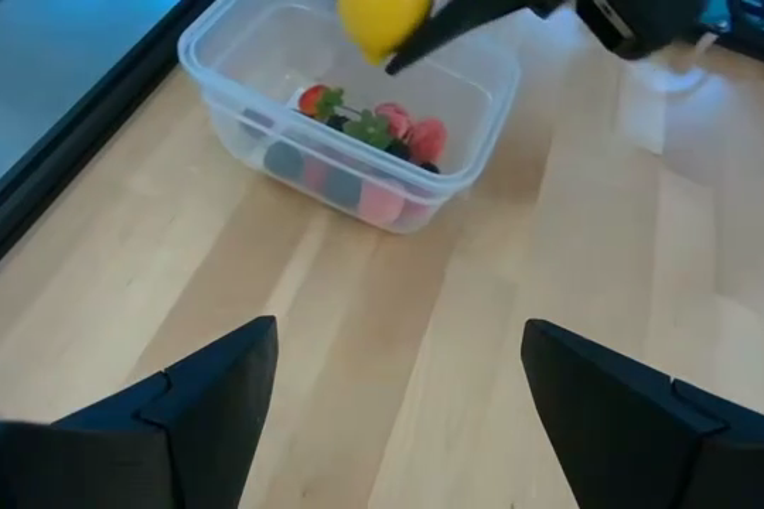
**If we only count the gripper's forward direction, how far is the lemon located at (386, 33) from the fingertips?**
13.3 cm

**Given the gripper's current pointing direction, how far ahead of the fingertips is the dark berry located at (282, 161)?**
19.0 cm

**So is the dark berry located at (282, 161) left of the fingers, or right of them?**
left

**The dark berry located at (282, 161): does the gripper go up or down in its camera picture to point straight at it?**
up

